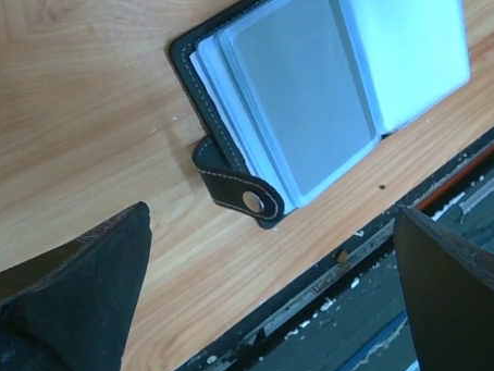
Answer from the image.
Horizontal move in the image needed to bring the wallet at (320, 64) to the card holder at (243, 194): left.
Looking at the image, the card holder at (243, 194) is positioned relative to the wallet at (320, 64) in this vertical direction: down.
